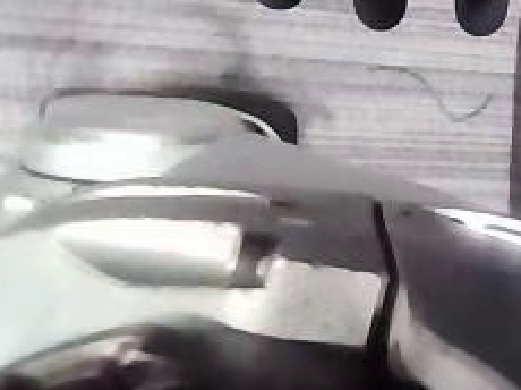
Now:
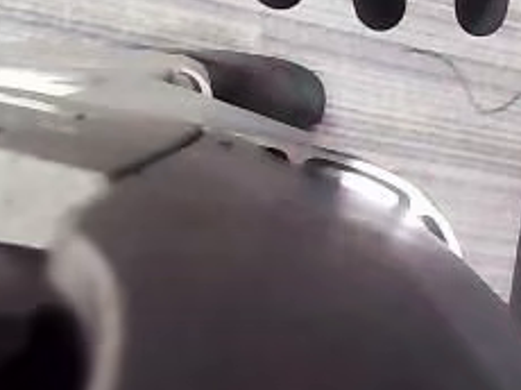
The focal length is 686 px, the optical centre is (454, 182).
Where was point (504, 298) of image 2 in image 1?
hidden
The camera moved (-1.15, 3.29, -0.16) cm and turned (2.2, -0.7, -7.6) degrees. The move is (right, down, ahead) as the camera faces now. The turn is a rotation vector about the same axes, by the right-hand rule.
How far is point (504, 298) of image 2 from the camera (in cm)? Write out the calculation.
In image 1: hidden, so can't triangulate
Depth ≈ 63.8 cm
